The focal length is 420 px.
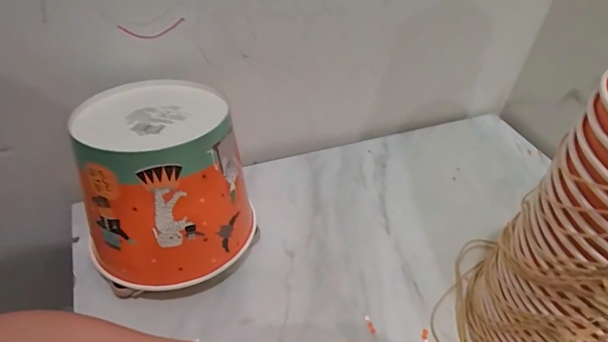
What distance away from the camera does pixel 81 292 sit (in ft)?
1.33

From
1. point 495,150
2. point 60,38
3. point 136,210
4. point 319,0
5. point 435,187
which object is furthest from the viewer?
point 495,150

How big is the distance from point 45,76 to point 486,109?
577 mm

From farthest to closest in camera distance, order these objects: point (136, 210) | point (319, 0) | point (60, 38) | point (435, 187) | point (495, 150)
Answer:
1. point (495, 150)
2. point (435, 187)
3. point (319, 0)
4. point (60, 38)
5. point (136, 210)

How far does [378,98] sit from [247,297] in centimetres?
31.6

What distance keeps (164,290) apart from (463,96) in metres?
0.48

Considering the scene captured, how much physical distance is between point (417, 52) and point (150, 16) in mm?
328

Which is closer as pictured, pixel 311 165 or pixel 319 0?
pixel 319 0

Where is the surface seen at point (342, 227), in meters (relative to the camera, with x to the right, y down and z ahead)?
(0.043, 0.064, 0.468)

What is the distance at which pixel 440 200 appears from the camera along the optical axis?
1.674 feet

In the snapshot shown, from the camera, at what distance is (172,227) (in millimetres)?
348

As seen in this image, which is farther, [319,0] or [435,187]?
[435,187]

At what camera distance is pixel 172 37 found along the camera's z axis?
1.345 feet

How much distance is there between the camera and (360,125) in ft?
1.92

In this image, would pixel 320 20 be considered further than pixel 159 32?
Yes

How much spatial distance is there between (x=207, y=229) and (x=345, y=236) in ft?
0.53

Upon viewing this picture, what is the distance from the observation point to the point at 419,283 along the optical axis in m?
0.42

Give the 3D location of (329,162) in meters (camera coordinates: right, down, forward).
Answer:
(0.033, -0.011, 0.540)

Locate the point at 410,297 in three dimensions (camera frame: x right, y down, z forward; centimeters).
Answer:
(10.4, 12.3, 40.9)

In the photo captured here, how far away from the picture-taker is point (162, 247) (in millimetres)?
357

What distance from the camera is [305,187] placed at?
50.6 cm

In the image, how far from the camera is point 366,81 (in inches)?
21.20

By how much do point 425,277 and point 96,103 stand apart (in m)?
0.36
